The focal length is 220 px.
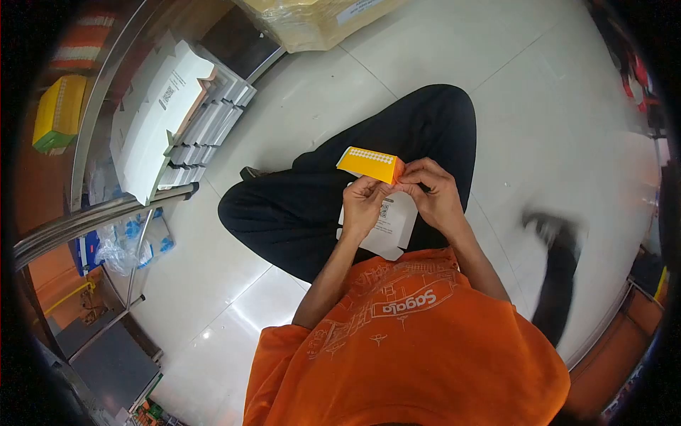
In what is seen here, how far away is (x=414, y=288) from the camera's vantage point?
0.284 m

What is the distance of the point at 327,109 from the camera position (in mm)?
561

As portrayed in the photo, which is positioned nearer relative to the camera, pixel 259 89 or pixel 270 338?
pixel 270 338

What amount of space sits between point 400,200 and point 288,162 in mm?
313

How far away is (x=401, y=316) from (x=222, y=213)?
40.6 cm

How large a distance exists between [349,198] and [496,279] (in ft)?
0.993

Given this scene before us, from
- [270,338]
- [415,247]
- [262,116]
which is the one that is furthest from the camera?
[262,116]

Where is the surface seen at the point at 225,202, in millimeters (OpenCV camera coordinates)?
(-264, -29, 429)

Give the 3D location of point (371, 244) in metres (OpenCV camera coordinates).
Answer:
(0.057, 0.062, 0.458)

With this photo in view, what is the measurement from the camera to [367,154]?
13.95 inches

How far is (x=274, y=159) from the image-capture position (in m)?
0.571

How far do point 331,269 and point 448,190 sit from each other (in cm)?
22.4

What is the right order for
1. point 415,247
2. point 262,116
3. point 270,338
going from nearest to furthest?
1. point 270,338
2. point 415,247
3. point 262,116

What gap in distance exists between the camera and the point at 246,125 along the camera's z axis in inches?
23.47

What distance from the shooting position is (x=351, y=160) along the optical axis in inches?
14.54

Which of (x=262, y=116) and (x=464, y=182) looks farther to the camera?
(x=262, y=116)

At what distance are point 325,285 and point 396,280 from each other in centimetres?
12.2

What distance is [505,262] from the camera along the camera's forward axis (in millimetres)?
597

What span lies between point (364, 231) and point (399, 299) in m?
0.124

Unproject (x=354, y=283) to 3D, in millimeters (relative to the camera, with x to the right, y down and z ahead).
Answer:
(20, 139, 429)

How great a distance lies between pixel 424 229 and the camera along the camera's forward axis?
398 millimetres

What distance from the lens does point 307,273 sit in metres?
0.501
